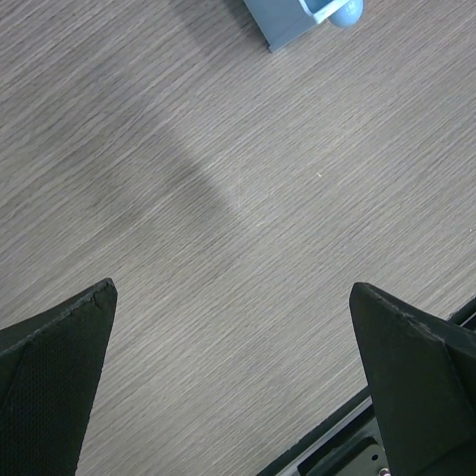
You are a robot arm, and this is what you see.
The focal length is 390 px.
- the light blue tray seen at x=283, y=20 lateral displacement (inches; use signs: + is left): -0.9
- tool tip to the light blue tray seen at x=283, y=20 along axis (inches): 5.2
